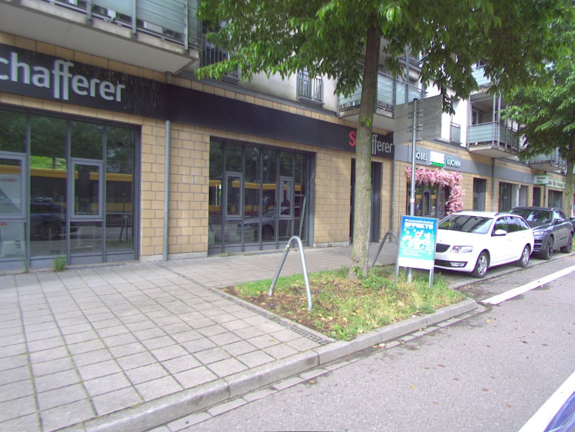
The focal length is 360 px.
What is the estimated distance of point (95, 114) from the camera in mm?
7452

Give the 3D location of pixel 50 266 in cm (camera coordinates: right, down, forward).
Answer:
(-453, 94, 705)

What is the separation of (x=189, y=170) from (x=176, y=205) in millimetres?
858

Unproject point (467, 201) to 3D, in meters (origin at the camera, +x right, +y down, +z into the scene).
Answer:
(9.10, -0.72, 17.68)

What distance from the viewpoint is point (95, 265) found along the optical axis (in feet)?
25.2

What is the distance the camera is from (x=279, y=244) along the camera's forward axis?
1100 cm

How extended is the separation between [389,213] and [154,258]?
889 centimetres

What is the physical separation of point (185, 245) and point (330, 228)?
492cm

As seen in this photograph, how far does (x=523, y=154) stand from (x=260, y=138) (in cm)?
1682

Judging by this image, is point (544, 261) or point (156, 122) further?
point (544, 261)

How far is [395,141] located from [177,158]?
499 centimetres

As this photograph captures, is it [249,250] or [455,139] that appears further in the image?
[455,139]

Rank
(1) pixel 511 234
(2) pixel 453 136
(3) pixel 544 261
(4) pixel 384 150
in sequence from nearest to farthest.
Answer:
(1) pixel 511 234 → (3) pixel 544 261 → (4) pixel 384 150 → (2) pixel 453 136

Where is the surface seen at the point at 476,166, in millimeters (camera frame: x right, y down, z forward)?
(9829, -2466, 18112)

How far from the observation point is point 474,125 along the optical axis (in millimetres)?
17424

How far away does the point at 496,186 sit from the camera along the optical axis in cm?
1953

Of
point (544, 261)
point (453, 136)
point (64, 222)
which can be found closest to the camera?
point (64, 222)

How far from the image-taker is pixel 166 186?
8250 millimetres

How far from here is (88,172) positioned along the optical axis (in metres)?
15.3

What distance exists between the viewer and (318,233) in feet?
37.5

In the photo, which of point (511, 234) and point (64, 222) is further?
point (511, 234)

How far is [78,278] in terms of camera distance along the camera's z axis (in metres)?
6.38

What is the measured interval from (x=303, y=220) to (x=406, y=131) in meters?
5.75
